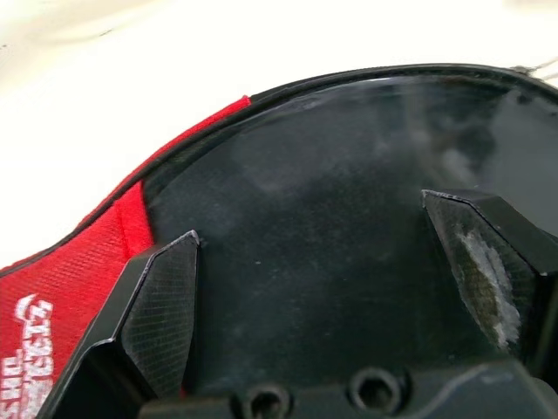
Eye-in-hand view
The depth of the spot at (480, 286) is 7.5 centimeters.
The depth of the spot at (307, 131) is 11.7 centimeters.
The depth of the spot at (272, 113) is 12.0 centimeters.
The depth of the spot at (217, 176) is 11.3 centimeters.
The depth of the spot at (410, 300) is 9.7 centimeters.
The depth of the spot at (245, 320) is 9.8 centimeters.
